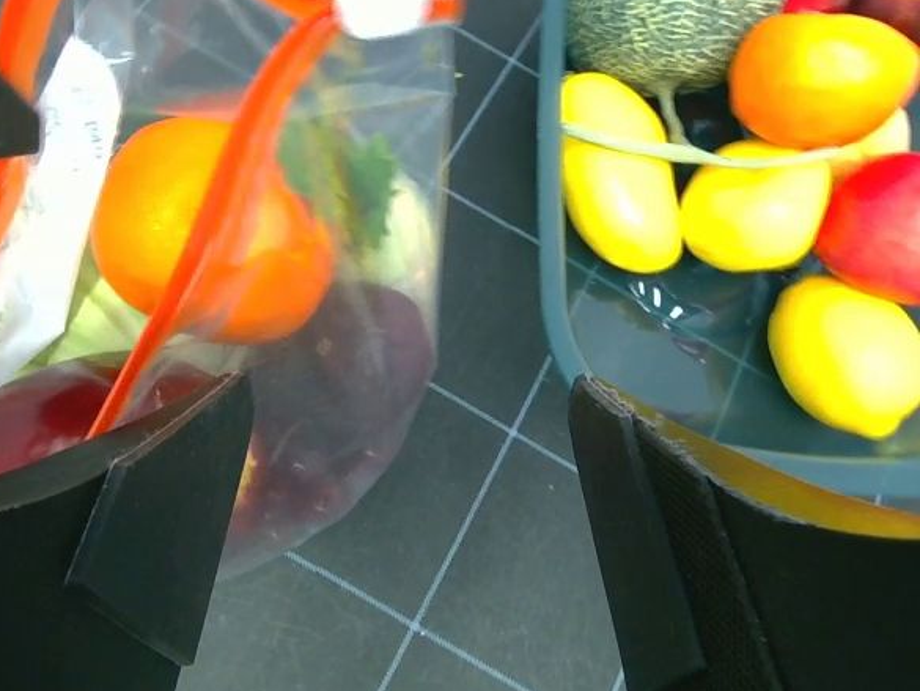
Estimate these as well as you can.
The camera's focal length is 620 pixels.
[request] L/R offset to the red fruit at pixel x=868, y=233 from the tips?
[reply] Right: 223 mm.
[request] how far till the fingertips are even with the red fruit at pixel x=868, y=233
[reply] 143 mm.
